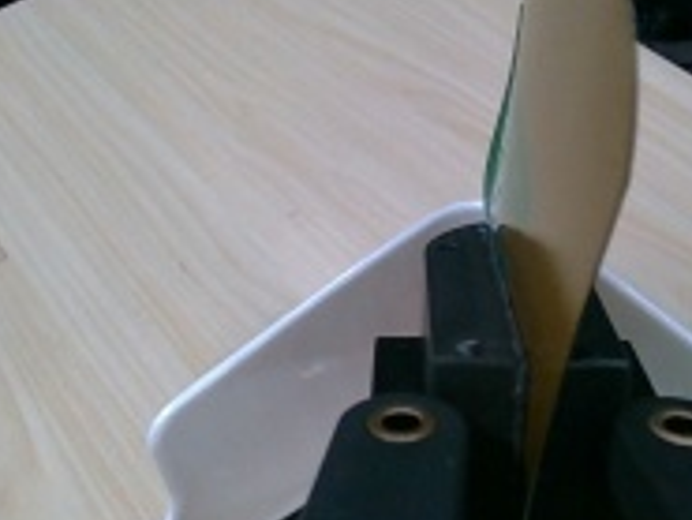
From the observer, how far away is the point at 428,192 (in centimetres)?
36.4

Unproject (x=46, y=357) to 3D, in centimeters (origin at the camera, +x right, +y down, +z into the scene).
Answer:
(-11.7, 3.8, 33.2)

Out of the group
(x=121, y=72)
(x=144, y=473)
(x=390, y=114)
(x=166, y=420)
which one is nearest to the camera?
(x=166, y=420)

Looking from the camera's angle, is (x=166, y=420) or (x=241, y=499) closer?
(x=166, y=420)

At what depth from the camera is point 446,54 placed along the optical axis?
0.417 m

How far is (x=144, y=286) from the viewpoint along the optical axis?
34.7 centimetres

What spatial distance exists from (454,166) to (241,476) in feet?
0.603

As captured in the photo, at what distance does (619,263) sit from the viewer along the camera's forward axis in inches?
13.25

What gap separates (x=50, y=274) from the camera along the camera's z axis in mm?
355

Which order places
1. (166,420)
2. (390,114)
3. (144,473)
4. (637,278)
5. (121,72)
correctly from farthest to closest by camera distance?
(121,72), (390,114), (637,278), (144,473), (166,420)

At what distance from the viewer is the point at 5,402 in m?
0.322

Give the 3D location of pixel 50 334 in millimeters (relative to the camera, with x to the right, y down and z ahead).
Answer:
(-118, 30, 338)

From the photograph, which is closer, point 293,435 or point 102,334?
point 293,435

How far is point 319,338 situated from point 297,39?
0.794ft

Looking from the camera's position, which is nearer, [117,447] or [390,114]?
[117,447]

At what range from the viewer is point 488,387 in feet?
0.256

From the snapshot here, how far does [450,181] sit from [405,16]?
4.72 inches

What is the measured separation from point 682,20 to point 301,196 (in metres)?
1.194

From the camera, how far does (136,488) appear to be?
29.7 centimetres

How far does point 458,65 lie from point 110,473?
0.251m

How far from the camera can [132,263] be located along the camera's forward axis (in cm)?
35.4

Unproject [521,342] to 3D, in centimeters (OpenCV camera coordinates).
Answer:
(1.8, 0.8, 8.2)

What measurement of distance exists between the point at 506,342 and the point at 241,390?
0.151 metres
